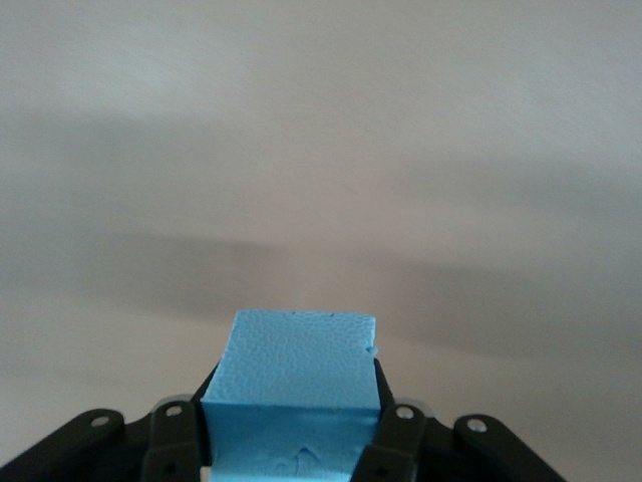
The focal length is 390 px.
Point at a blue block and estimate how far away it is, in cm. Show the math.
Position in the image: (291, 401)
Opposite edges: (204, 396), (377, 394)
Size in pixels = √((377 − 204)² + (396 − 394)²) = 173 px
Real size ≈ 5.2 cm
Distance from the camera = focal length × real size / size in pixels = 390 × 5.2 / 173 = 11.7 cm
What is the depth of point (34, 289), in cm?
33.8
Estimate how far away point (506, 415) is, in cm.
33.5
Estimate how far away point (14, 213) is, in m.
0.318
